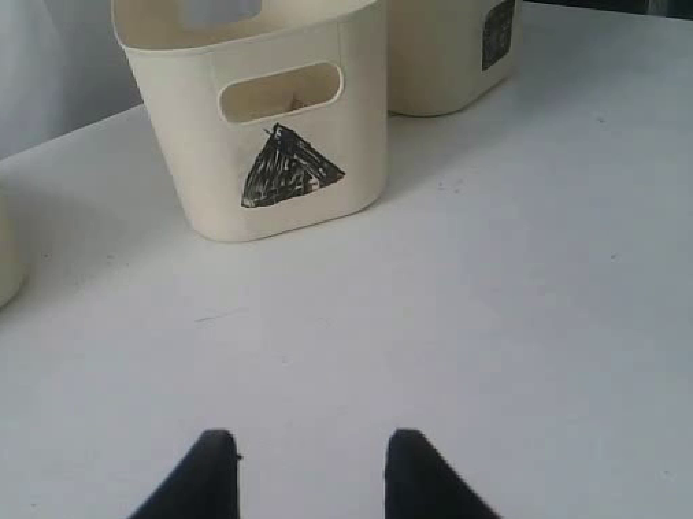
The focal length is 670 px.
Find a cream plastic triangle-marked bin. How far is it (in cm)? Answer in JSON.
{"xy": [256, 171], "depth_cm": 45.5}
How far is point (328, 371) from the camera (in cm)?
36.7
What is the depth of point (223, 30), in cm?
62.2
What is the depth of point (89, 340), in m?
0.43
